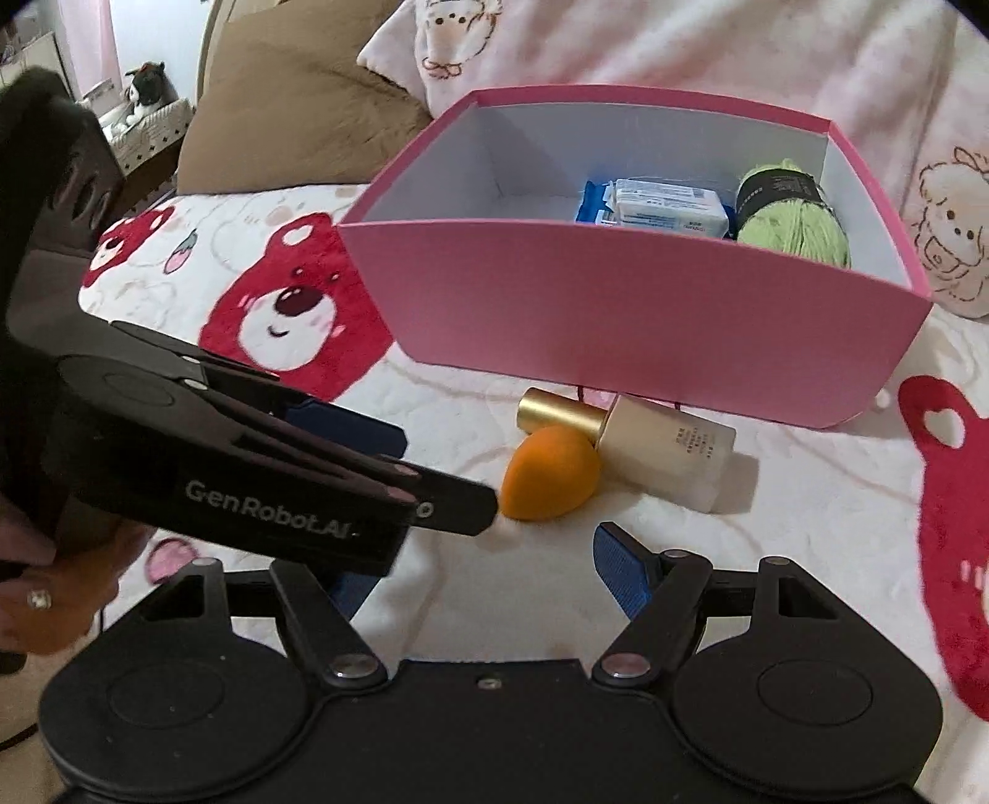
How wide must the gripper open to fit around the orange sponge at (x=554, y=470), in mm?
Something like 42 mm.
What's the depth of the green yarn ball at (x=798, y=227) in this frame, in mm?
That's 208 mm.
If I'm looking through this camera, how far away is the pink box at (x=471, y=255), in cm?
Its depth is about 19.8 cm.
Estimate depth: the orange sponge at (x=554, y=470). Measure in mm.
The camera is 203 mm from the orange sponge at (x=554, y=470).
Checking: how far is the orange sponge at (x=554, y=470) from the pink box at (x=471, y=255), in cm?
I get 10.3 cm.
